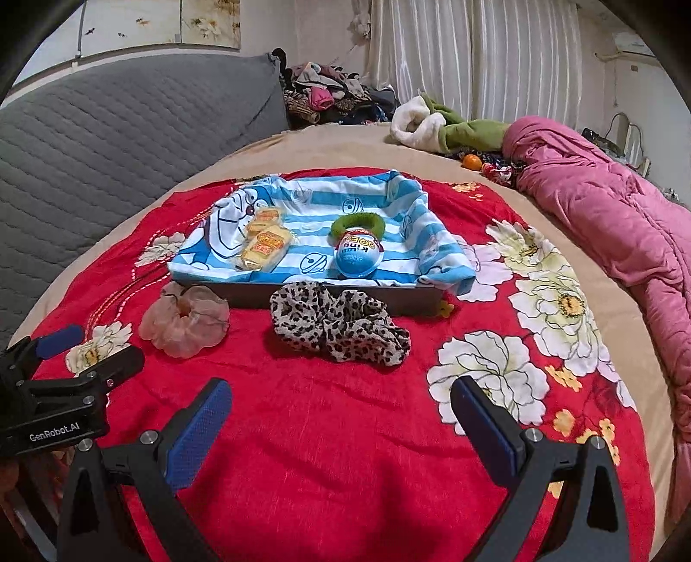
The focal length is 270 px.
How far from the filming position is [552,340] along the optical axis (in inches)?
8.26

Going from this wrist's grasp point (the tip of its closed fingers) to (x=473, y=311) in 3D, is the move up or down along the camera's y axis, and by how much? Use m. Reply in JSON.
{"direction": "up", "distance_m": 0.028}

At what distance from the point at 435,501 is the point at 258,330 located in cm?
21.2

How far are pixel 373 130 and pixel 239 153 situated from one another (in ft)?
2.37

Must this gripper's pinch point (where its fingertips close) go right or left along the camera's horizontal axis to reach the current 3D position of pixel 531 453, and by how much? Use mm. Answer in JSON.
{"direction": "right", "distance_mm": 57}

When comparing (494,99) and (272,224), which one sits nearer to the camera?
(272,224)

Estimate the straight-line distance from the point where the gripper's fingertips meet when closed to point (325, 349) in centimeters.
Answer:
9.1

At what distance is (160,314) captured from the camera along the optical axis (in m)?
0.21

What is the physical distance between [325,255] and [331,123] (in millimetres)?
1647

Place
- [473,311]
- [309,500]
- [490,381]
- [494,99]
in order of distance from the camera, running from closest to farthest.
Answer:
[309,500] → [490,381] → [473,311] → [494,99]

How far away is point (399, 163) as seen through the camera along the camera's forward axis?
69.0 centimetres

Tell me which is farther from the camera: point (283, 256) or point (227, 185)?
point (227, 185)

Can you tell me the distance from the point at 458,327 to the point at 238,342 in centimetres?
21.1

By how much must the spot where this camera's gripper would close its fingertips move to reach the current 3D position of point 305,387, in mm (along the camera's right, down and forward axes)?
(-30, 29, 67)

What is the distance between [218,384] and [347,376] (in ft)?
0.39

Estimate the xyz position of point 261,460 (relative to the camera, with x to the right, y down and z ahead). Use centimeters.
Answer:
(-5.6, 10.7, 15.1)

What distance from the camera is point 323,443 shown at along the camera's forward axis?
16.2cm

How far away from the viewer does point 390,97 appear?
5.914 feet

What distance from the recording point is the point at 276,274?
0.877 ft

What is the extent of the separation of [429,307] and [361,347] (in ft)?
0.29

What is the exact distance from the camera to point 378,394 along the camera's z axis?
191mm

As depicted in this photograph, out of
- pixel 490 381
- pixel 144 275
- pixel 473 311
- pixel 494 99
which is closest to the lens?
pixel 490 381

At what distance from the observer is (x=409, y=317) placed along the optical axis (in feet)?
0.84

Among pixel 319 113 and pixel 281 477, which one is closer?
pixel 281 477

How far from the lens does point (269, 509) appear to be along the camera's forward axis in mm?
124

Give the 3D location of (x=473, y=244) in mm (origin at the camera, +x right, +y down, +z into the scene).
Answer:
(192, -85, 352)

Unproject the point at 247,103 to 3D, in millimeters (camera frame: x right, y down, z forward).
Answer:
(-497, -1026, 1020)
